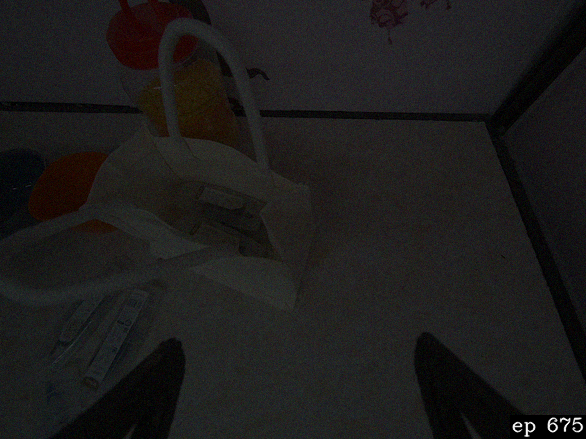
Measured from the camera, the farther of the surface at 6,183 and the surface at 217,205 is the surface at 6,183.
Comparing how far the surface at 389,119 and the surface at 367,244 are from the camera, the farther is the surface at 389,119.
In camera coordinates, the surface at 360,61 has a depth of 45.5 centimetres.
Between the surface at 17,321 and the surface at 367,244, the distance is 51.1 centimetres.
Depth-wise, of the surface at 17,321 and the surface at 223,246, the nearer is the surface at 223,246.
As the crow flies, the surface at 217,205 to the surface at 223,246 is 15.9 centimetres.
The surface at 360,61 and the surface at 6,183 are 65.0 centimetres apart.
